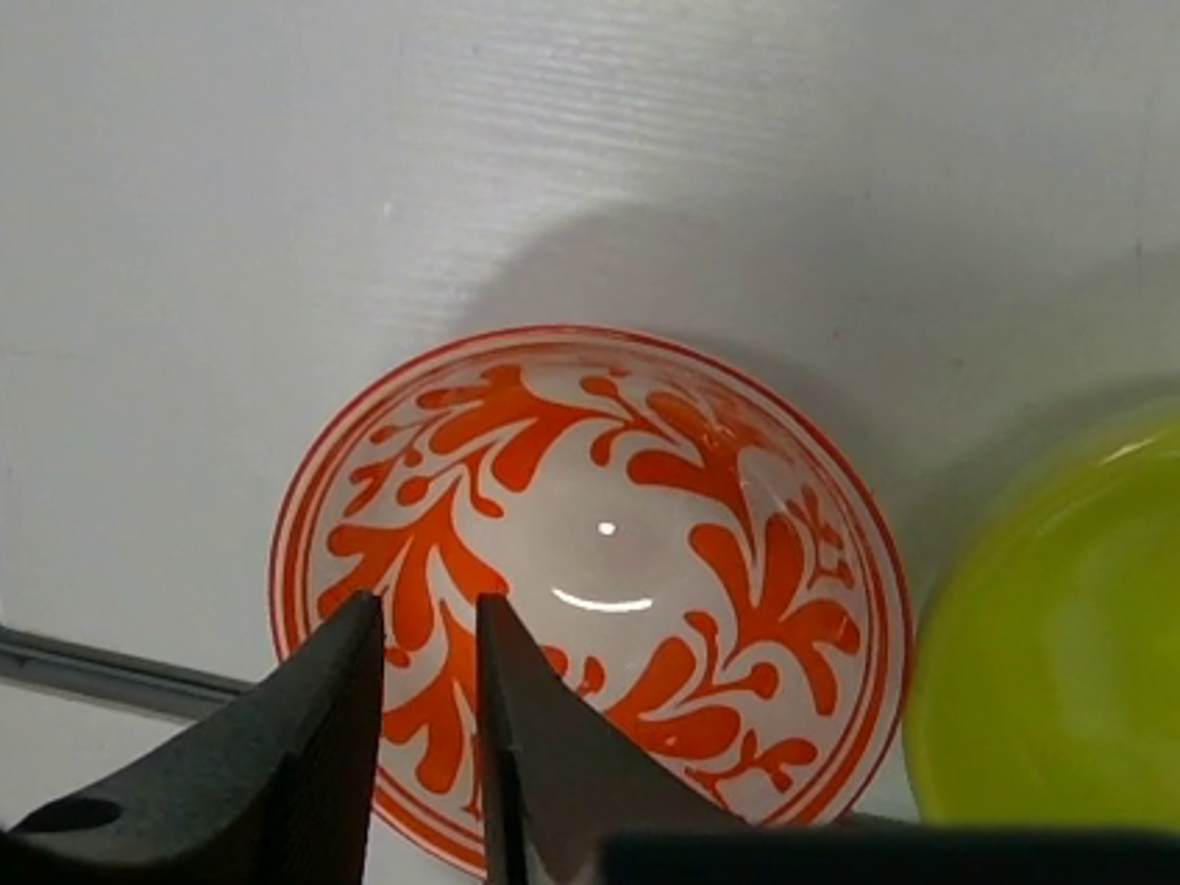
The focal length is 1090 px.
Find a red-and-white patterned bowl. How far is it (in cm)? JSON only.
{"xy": [691, 549], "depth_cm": 22.9}
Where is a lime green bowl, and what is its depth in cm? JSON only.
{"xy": [1145, 644], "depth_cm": 20.3}
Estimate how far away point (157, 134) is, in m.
0.242
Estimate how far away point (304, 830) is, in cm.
10.4
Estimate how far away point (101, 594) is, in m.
0.290
